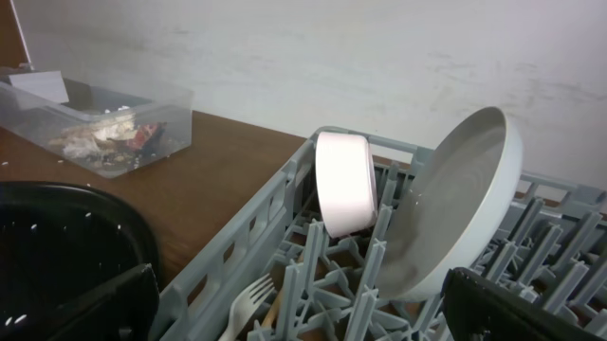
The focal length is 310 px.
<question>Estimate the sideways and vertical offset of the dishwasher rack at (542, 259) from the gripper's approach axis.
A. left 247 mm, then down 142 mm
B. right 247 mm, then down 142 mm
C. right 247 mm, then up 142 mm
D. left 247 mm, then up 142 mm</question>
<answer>B. right 247 mm, then down 142 mm</answer>
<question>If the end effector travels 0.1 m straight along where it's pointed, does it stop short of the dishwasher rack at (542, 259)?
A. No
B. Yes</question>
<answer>B. Yes</answer>
